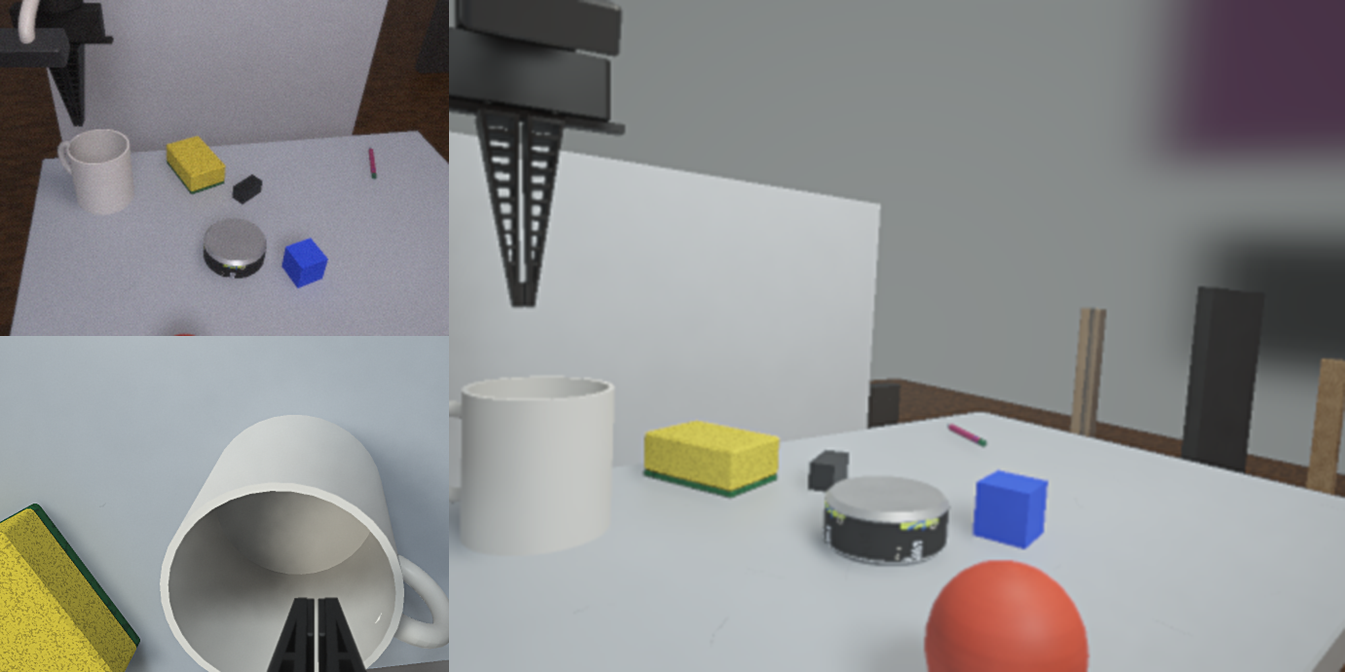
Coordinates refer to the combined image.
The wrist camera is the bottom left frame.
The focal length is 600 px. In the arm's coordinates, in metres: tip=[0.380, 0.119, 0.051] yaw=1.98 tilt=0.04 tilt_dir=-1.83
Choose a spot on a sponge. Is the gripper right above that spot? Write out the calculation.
Sponge: at (52, 604)
Going straight down, the gripper lands at: (323, 457)
Offset right in the picture ≈ -0.130 m
Offset up in the picture ≈ -0.063 m
Picture right, in the arm's axes = (cos(yaw), sin(yaw)) = (cos(1.98), sin(1.98)) = (-0.398, 0.917)
Picture up, in the arm's axes = (-sin(yaw), cos(yaw)) = (-0.917, -0.398)
Move = offset right × picture right + offset up × picture up = -0.130 × (-0.398, 0.917) + (-0.063) × (-0.917, -0.398) = (0.110, -0.094) m
Target = tip + move = (0.380, 0.119) + (0.110, -0.094) = (0.490, 0.025) m
Distance to move = √(0.110² + (-0.094)²) = 0.145 m
Lined up (within 0.02 m)? 0.145 ≥ 0.02, so no
